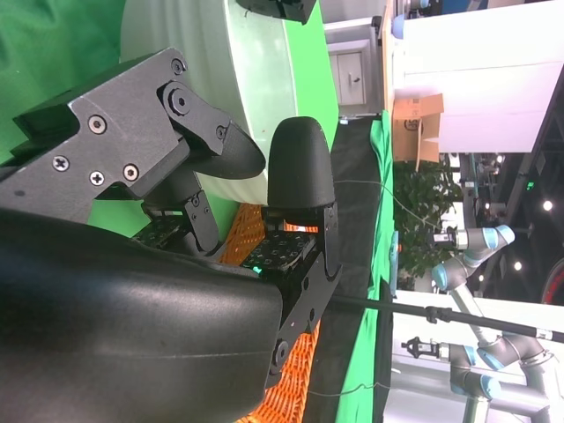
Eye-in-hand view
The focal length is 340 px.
Pixel (439, 234) has a depth from the camera of 1.24 metres.
Pixel (331, 68) has a depth from the camera of 2.13 metres.
Pixel (296, 400) has a depth from the camera of 0.40 metres.
Pixel (421, 285) has a depth from the camera of 5.12 metres.
Pixel (504, 406) has a depth from the camera of 1.42 metres.
Pixel (392, 138) has a depth from the camera of 2.38 metres.
